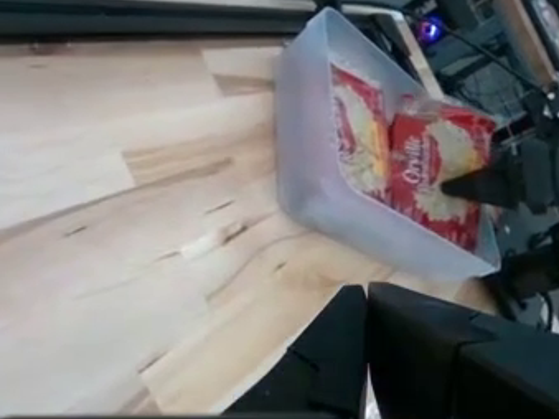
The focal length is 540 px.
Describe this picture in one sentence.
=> A translucent plastic bin with red packets in it sits on a light wooden table, with black gripper parts at the bottom and right.
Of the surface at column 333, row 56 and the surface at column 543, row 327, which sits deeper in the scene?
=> the surface at column 543, row 327
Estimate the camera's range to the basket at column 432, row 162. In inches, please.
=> approx. 20.3 in
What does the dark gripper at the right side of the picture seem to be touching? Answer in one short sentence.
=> It seems to be touching a red Orville popcorn packet.
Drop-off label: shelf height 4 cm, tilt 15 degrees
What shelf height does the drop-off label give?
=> 4 cm
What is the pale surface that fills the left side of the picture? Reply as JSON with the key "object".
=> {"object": "wooden tabletop"}
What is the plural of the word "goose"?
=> Geese
